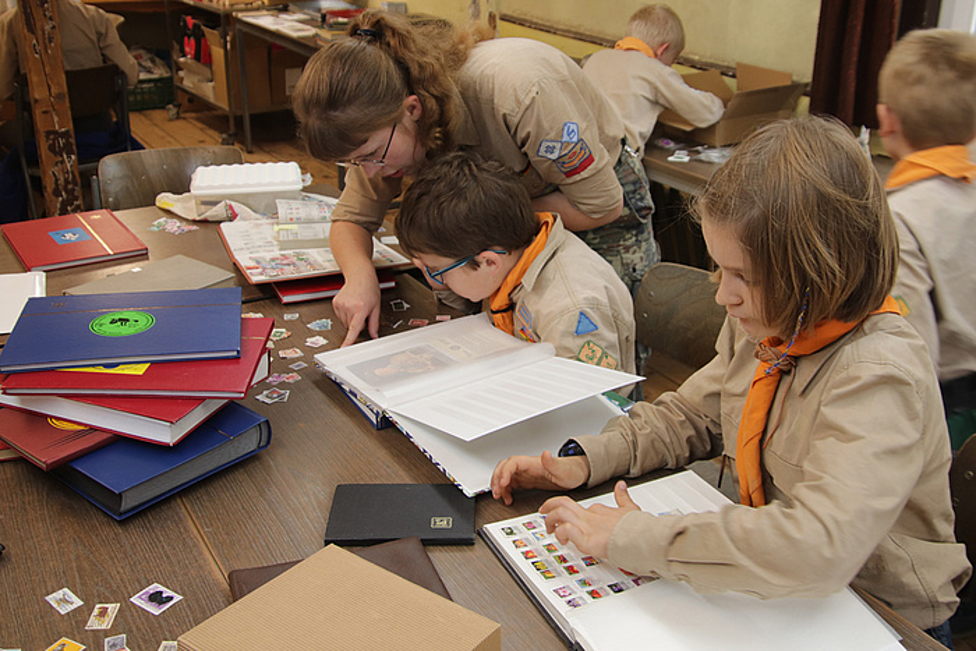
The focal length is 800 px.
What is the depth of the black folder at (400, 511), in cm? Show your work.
Opposite edges: (328, 515), (475, 514)
Physical size ≈ 19.7 cm
Apparent size = √((475 - 328)² + (515 - 514)²) = 147 px
Depth = focal length · physical size / apparent size = 800 · 19.7 / 147 = 107.2 cm
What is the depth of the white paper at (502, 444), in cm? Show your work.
Opposite edges: (401, 431), (624, 413)
Physical size ≈ 33.7 cm
Apparent size = √((624 - 401)² + (431 - 413)²) = 224 px
Depth = focal length · physical size / apparent size = 800 · 33.7 / 224 = 120.4 cm
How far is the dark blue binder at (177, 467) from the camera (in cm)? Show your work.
Opposite edges: (82, 497), (261, 415)
Physical size ≈ 27.8 cm
Apparent size = √((261 - 82)² + (497 - 415)²) = 197 px
Depth = focal length · physical size / apparent size = 800 · 27.8 / 197 = 112.9 cm
